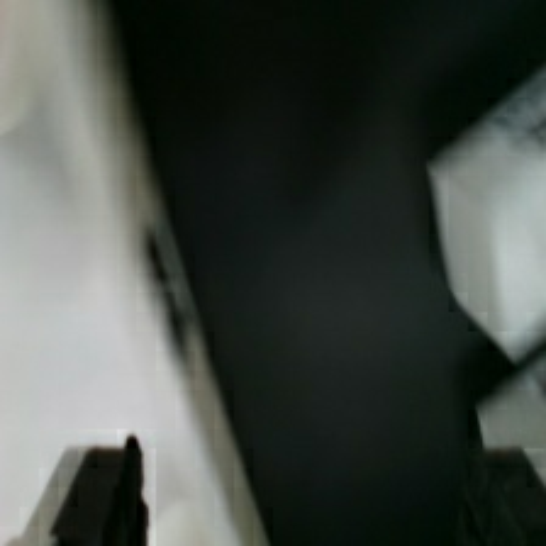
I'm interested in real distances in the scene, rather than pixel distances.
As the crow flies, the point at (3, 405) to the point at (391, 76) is 5.5 inches.
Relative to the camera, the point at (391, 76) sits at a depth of 5.0 inches.
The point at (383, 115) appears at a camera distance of 5.1 inches.
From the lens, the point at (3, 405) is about 4.9 inches away.
